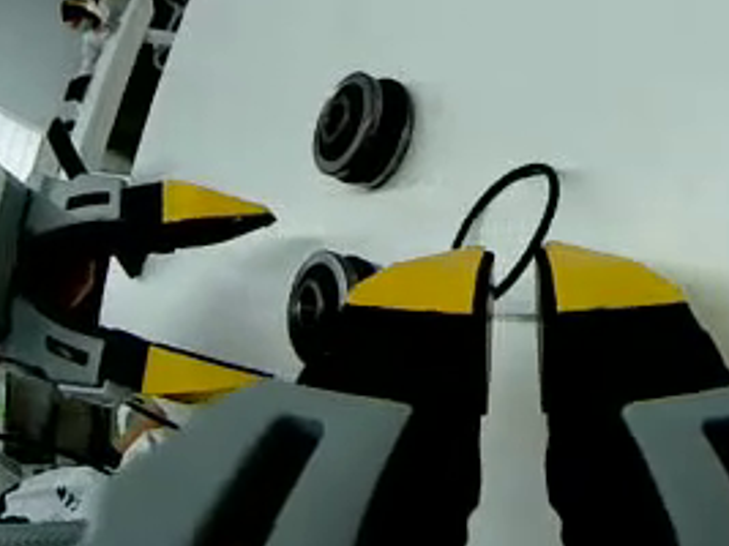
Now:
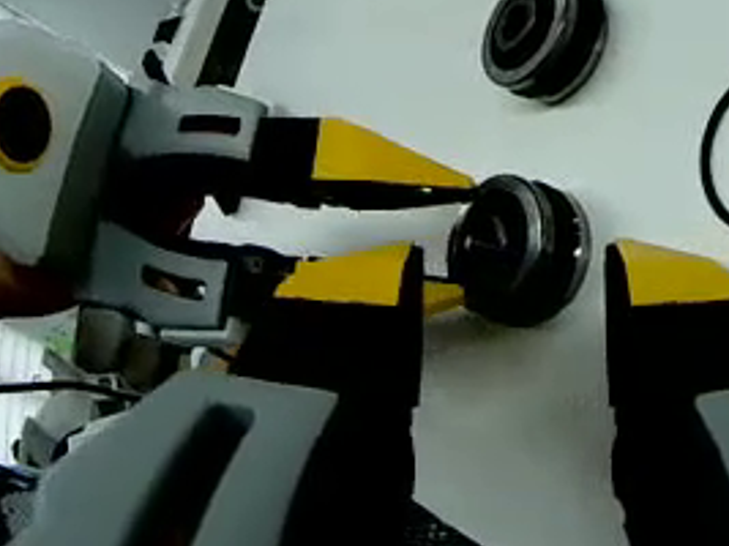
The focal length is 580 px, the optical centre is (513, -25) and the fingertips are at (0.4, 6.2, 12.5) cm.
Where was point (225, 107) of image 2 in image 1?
[99, 186]
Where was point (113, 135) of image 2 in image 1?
[19, 222]
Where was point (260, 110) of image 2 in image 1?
[122, 184]
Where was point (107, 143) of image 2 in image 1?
[16, 229]
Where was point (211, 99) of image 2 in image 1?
[89, 182]
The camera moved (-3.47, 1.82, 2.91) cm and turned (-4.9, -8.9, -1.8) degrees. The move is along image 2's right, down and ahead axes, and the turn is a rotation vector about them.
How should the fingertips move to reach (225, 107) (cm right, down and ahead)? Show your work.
In image 1: (99, 186)
Lens distortion: too large to triangulate
Estimated depth ≈ 16.7 cm
Right of the camera ≈ -9.3 cm
Down from the camera ≈ 4.2 cm
From the fingertips = (right, down, depth) - fingertips = (-9.3, 4.2, 16.7) - (0.4, 6.2, 12.5) = (-9.7, -2.0, 4.2) cm
Is that point where the fingertips would close? no
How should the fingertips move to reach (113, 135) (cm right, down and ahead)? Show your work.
In image 1: (19, 222)
Lens distortion: too large to triangulate
Estimated depth ≈ 15.7 cm
Right of the camera ≈ -13.5 cm
Down from the camera ≈ 5.4 cm
From the fingertips = (right, down, depth) - fingertips = (-13.5, 5.4, 15.7) - (0.4, 6.2, 12.5) = (-13.9, -0.8, 3.2) cm
Is that point where the fingertips would close? no
